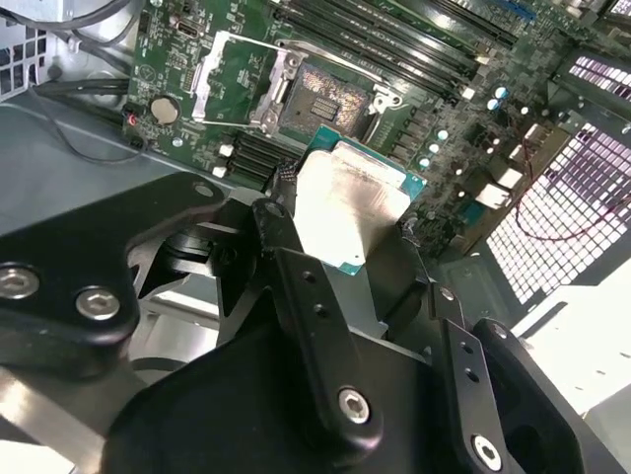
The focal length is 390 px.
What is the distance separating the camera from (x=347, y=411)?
0.060m

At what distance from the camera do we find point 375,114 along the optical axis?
301mm

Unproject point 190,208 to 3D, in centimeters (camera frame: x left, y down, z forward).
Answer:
(2.9, -0.6, 9.4)

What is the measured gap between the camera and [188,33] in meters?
0.263

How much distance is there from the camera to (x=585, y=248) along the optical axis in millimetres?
234

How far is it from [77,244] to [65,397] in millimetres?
26

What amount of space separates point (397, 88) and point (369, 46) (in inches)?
1.46

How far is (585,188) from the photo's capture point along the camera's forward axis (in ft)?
0.818

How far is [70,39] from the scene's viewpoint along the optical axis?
286 mm

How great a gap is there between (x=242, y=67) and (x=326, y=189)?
0.188 metres

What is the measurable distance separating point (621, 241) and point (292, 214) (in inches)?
7.81

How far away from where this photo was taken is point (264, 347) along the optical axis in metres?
0.074

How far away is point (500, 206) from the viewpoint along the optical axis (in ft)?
1.033

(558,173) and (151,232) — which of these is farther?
(558,173)

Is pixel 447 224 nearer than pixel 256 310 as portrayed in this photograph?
No

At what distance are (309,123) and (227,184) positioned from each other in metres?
0.089

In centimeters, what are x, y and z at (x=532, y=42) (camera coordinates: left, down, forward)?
(-15.4, -13.5, 27.2)

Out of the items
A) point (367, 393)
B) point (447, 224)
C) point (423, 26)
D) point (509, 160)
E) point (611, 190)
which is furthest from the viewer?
point (447, 224)

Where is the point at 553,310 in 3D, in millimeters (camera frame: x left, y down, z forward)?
(-147, 46, 237)

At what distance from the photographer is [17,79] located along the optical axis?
0.267 metres

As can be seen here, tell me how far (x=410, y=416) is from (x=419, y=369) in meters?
0.015

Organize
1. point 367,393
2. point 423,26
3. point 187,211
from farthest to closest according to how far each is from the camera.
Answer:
1. point 423,26
2. point 187,211
3. point 367,393
